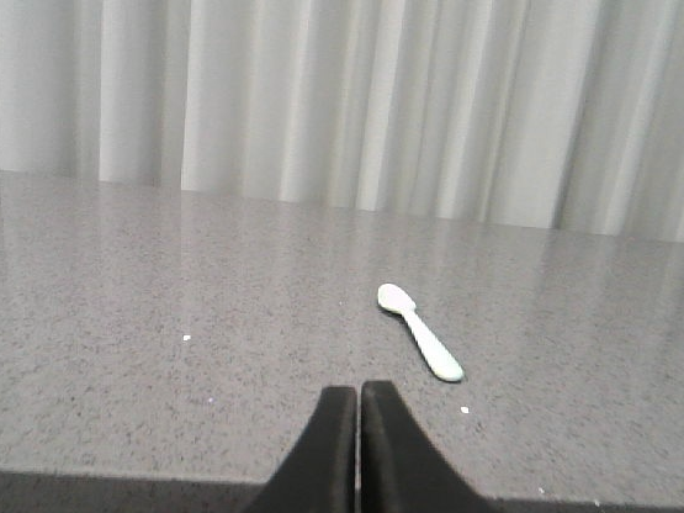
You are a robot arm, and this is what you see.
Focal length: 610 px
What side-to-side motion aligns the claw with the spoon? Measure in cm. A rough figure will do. Right: 4 centimeters.
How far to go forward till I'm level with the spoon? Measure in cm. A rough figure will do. 39 centimeters.
